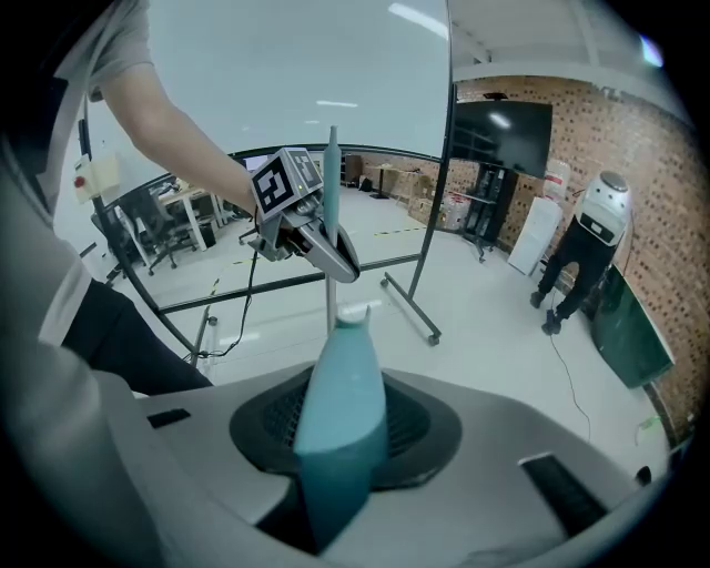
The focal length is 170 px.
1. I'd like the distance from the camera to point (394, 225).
approximately 2.21m
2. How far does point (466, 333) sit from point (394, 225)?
approximately 1.74m
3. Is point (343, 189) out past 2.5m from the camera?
yes
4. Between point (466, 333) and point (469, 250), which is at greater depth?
point (469, 250)
